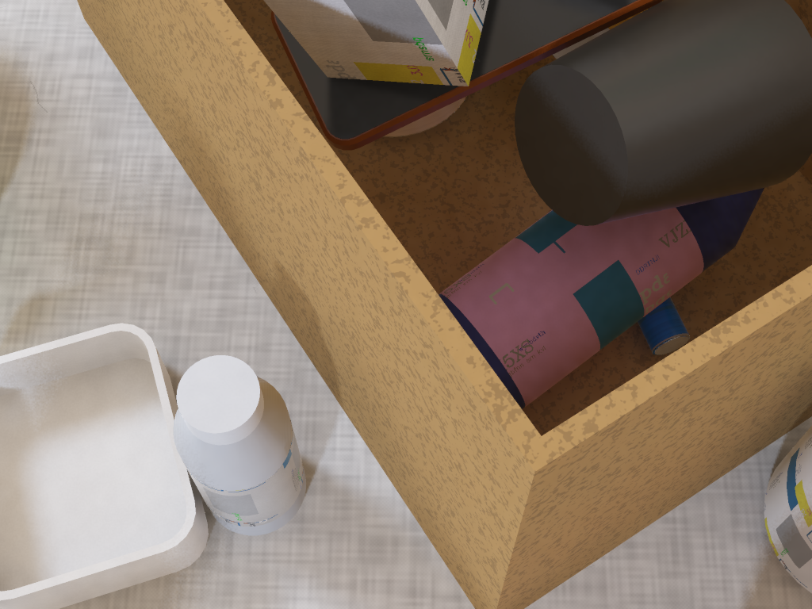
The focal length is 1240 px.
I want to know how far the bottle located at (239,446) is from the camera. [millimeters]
455

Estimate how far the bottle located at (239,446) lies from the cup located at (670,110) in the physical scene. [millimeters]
195

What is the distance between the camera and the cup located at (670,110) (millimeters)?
424

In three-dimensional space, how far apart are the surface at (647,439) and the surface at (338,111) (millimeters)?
176

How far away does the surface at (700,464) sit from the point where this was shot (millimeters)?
479

